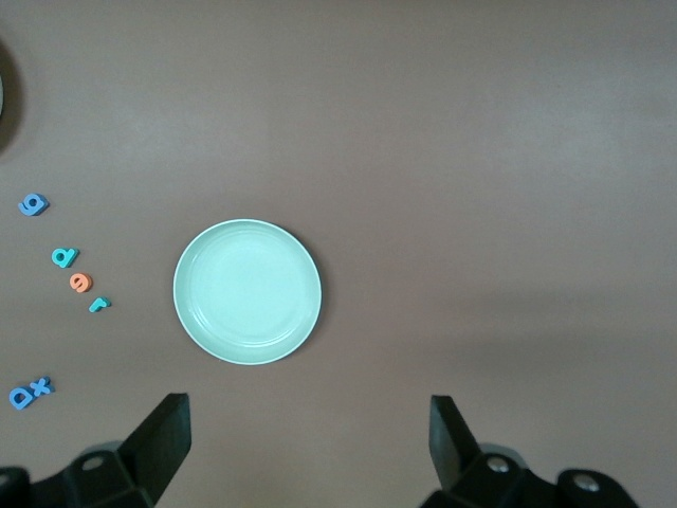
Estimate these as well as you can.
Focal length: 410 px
1. How far should the end effector advance along its axis to be level with the plate located at 248,290, in cm? Roughly is fine.
40
2. Relative to the TCP, is the plate located at 248,290 off to the right? Yes or no?
No
